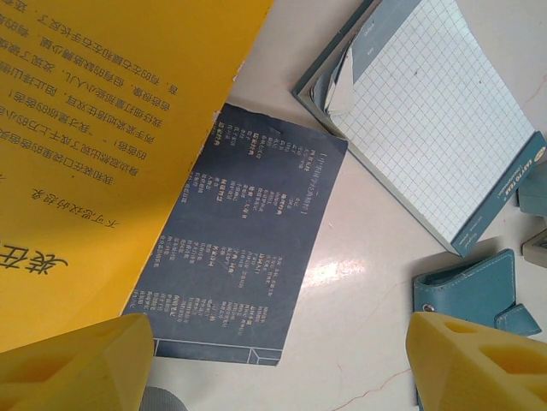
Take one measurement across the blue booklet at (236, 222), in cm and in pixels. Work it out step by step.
Real span ≈ 12.7 cm
Opposite edges: (194, 358), (270, 118)
Span in the image = √((270 - 194)² + (358 - 118)²) = 252 px
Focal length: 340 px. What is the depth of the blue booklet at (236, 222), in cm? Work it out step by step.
Distance = focal length · real span / span in the image = 340 · 12.7 / 252 = 17.1 cm
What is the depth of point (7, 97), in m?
0.116
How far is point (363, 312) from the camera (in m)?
0.210
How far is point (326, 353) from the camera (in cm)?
20.8
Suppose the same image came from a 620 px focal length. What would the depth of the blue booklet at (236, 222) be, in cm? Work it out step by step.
Distance = focal length · real span / span in the image = 620 · 12.7 / 252 = 31.2 cm
